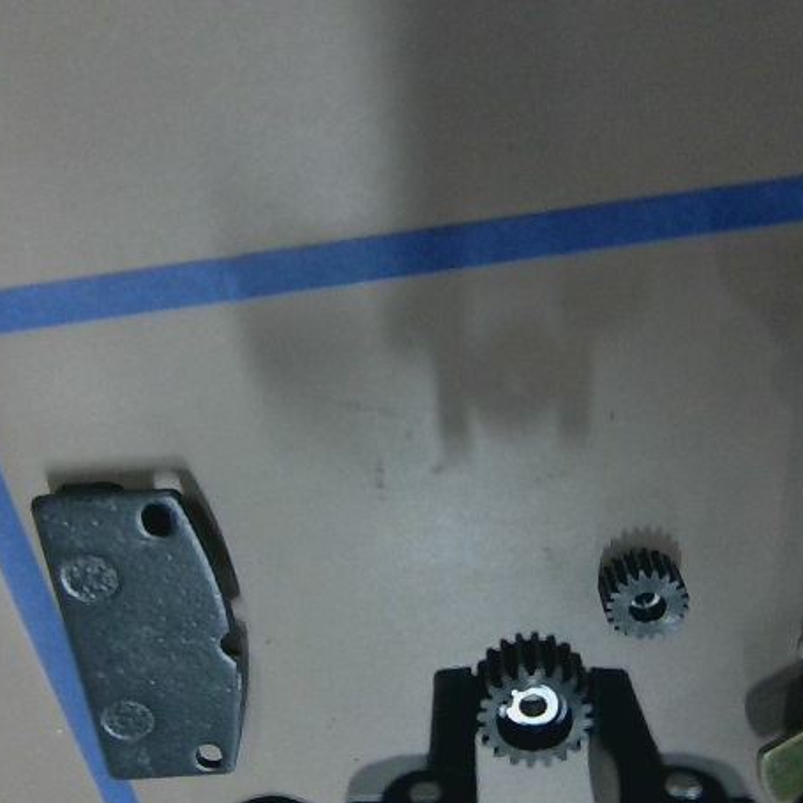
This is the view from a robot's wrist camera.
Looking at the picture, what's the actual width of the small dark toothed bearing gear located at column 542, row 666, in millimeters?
19 mm.
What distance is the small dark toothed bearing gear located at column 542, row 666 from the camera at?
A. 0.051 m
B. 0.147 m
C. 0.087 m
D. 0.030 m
B. 0.147 m
